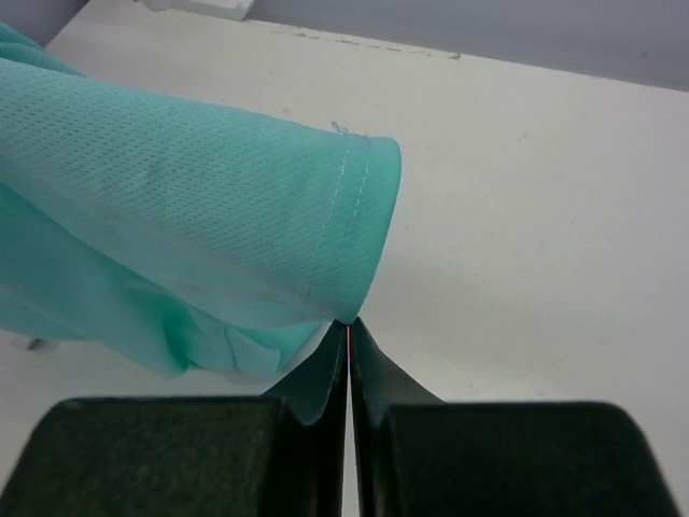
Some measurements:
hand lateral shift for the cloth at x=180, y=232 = Left: 0.052 m.
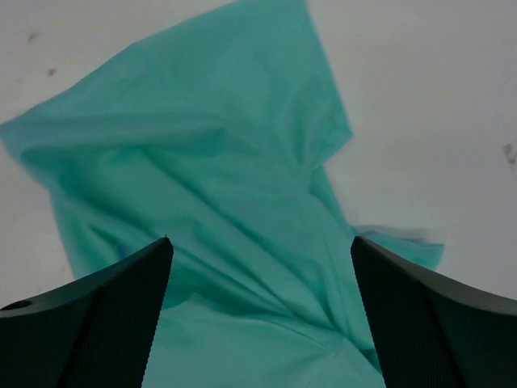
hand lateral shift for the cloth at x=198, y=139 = Left: 0.056 m.
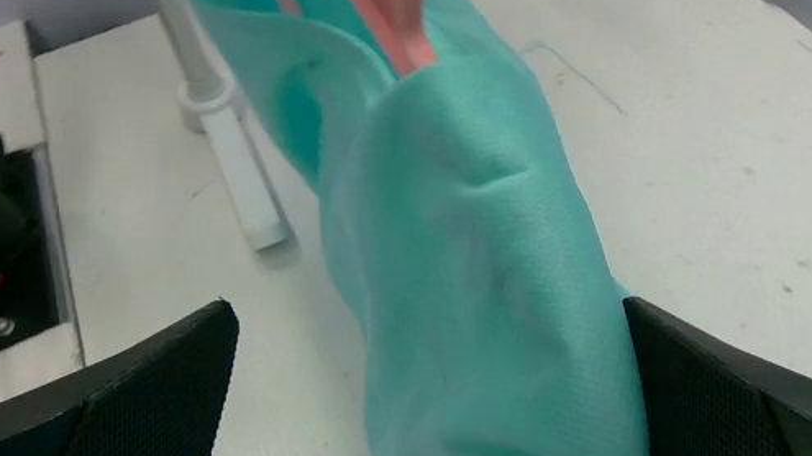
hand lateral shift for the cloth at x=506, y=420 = Right: 0.018 m.
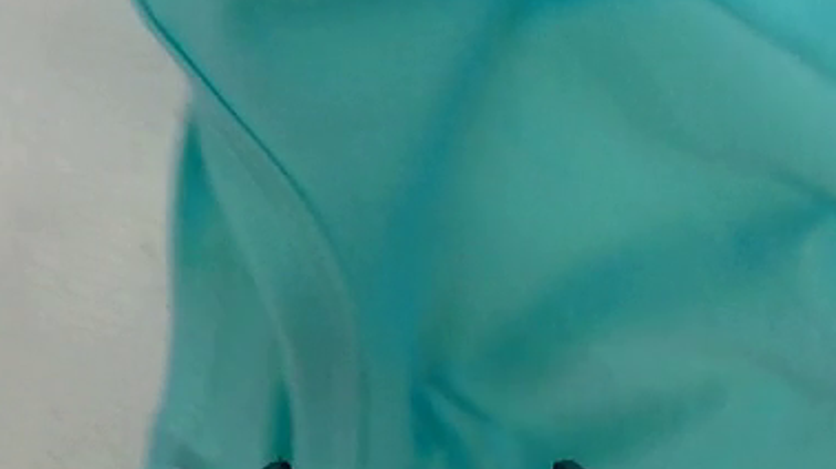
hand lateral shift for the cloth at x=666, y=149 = Right: 0.052 m.
